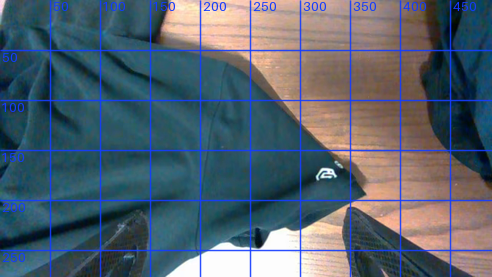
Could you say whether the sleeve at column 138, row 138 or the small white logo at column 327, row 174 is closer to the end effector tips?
the small white logo
